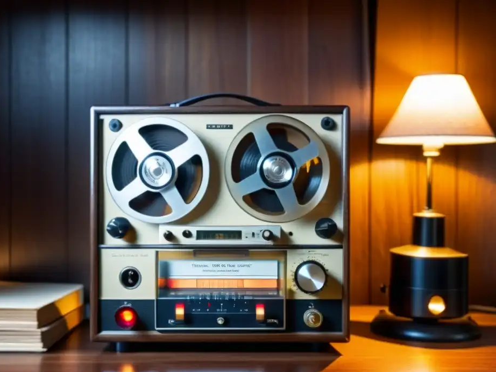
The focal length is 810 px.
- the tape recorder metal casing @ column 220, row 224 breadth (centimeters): 41.9
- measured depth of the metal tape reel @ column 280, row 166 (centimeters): 130.8
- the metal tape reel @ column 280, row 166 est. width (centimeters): 17.3
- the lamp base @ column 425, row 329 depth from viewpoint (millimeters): 1385
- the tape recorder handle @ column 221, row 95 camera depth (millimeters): 1425
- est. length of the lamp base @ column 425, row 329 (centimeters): 19.1
